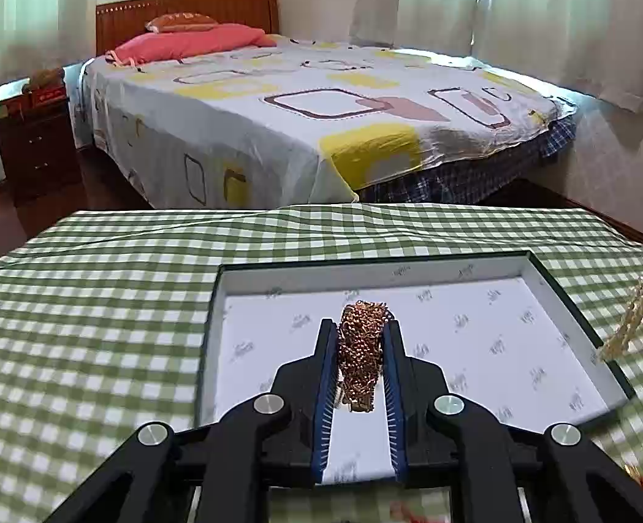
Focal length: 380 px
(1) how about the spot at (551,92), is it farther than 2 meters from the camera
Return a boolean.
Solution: false
